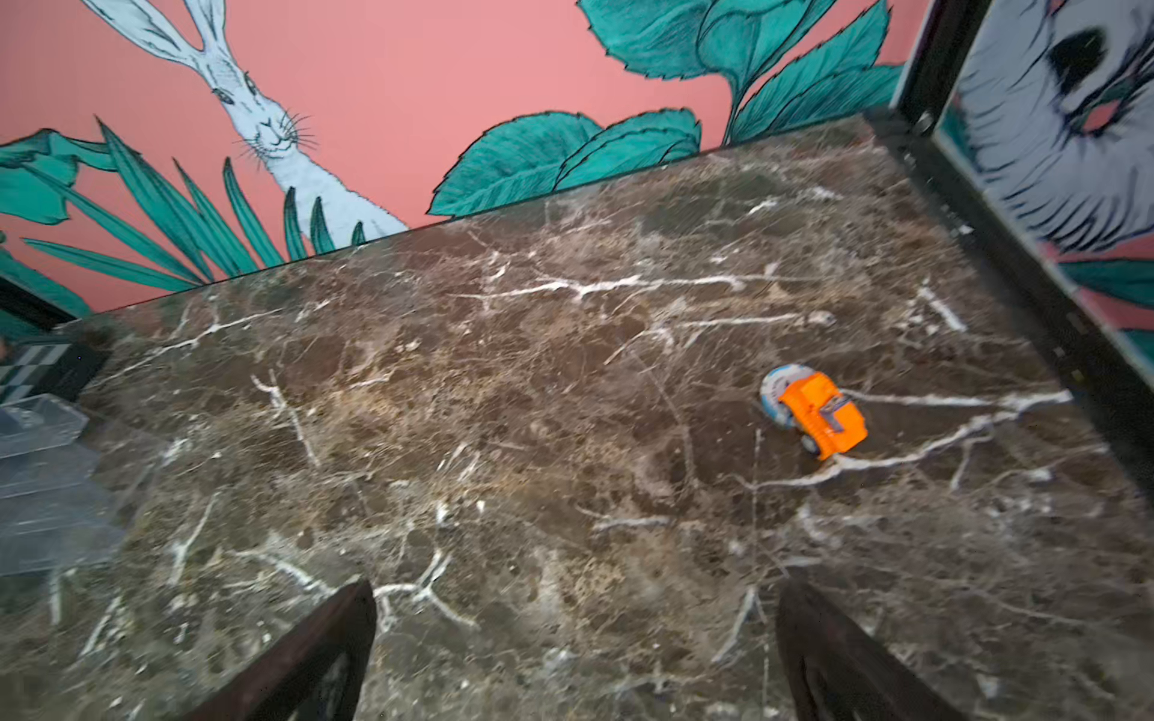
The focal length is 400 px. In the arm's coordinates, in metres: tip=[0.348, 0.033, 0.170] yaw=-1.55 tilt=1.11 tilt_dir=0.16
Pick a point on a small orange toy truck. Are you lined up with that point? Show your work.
Small orange toy truck: pixel (819, 415)
Going straight down, the gripper lands at: (653, 649)
Offset right in the picture: about 0.110 m
Offset up in the picture: about 0.104 m
Picture right, in the arm's axes = (cos(yaw), sin(yaw)) = (cos(-1.55), sin(-1.55)) = (0.021, -1.000)
Picture up, in the arm's axes = (-sin(yaw), cos(yaw)) = (1.000, 0.021)
Move = offset right * picture right + offset up * picture up = 0.110 * (0.021, -1.000) + 0.104 * (1.000, 0.021) = (0.106, -0.108) m
Goal = tip + move = (0.348, 0.033) + (0.106, -0.108) = (0.454, -0.075) m
Distance to move = sqrt(0.106^2 + (-0.108)^2) = 0.151 m
Lined up (within 0.02 m)? 0.151 >= 0.02, so no
